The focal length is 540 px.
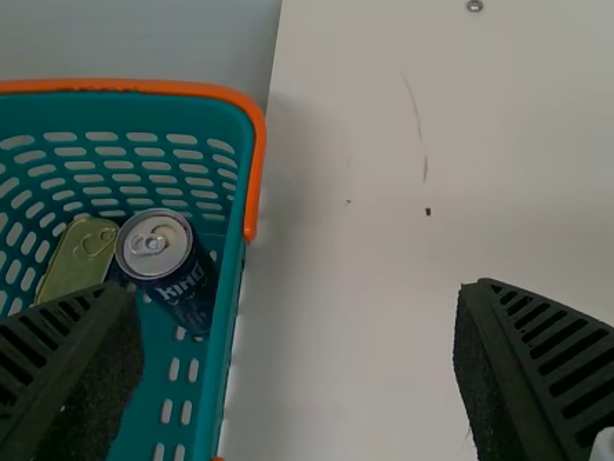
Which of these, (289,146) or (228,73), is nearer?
(289,146)

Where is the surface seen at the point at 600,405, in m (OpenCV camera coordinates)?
(0.044, 0.026, 0.077)

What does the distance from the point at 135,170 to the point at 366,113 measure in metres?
0.207

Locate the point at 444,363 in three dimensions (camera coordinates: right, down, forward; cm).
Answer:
(8.9, 8.6, 34.0)

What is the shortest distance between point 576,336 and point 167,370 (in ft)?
1.487

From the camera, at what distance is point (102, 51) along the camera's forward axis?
585 mm

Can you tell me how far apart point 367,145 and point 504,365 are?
1.108ft

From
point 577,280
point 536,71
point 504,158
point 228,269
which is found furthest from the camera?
point 536,71

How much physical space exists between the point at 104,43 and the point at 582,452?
23.84 inches

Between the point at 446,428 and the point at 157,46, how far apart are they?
1.528 ft

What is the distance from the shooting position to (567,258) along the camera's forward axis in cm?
36.3

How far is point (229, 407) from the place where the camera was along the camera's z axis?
0.341 m

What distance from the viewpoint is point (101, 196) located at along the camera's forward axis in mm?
515

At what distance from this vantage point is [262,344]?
14.04 inches

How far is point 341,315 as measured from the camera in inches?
14.19

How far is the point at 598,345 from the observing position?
0.088 m

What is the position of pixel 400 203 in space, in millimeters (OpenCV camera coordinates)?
(69, -20, 392)

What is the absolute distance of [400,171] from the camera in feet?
1.323

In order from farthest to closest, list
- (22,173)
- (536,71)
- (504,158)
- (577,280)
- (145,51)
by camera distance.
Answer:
(145,51), (22,173), (536,71), (504,158), (577,280)

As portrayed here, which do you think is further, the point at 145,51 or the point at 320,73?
the point at 145,51

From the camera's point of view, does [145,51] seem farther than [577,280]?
Yes

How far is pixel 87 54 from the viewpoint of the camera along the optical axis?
59.1 centimetres

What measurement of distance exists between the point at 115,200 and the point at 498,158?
13.68 inches
